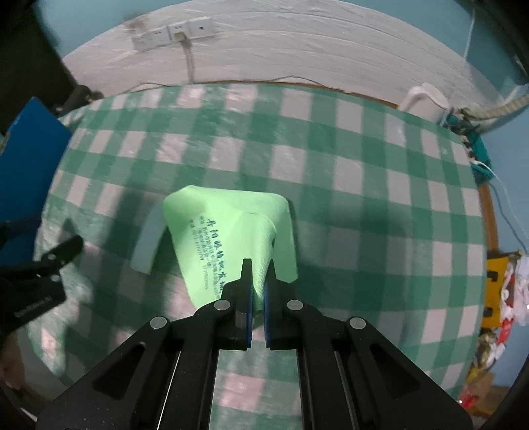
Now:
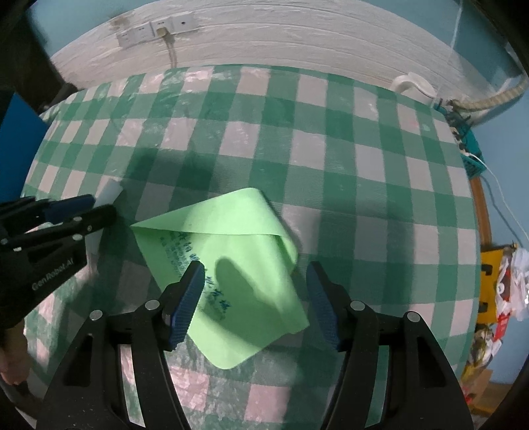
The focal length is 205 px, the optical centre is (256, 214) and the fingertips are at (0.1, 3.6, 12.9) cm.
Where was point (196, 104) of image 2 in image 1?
[241, 124]
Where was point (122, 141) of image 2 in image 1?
[162, 156]
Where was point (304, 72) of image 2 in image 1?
[340, 97]
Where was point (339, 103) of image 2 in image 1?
[372, 129]
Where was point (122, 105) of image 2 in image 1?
[159, 117]
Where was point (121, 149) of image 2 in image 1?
[162, 165]
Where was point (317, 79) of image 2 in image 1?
[352, 104]
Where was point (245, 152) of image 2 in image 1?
[294, 177]
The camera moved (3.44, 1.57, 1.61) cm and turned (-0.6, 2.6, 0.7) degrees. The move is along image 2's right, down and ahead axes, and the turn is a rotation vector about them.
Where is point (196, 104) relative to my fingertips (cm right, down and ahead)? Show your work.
Match in image 1: (241, 124)
Lens distortion: too large to triangulate
Estimated depth ≈ 17.6 cm
Right of the camera ≈ -6.0 cm
Down from the camera ≈ -10.9 cm
Offset = (right, down, depth) - fingertips = (-6.0, -10.9, 17.6) - (0.1, 3.6, 12.9) = (-6.1, -14.5, 4.7) cm
Between the fingers? no
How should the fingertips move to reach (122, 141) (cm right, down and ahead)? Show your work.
Match in image 1: (162, 156)
Lens distortion: too large to triangulate
Estimated depth ≈ 17.0 cm
Right of the camera ≈ -14.0 cm
Down from the camera ≈ -7.6 cm
Offset = (right, down, depth) - fingertips = (-14.0, -7.6, 17.0) - (0.1, 3.6, 12.9) = (-14.1, -11.2, 4.1) cm
Between the fingers? no
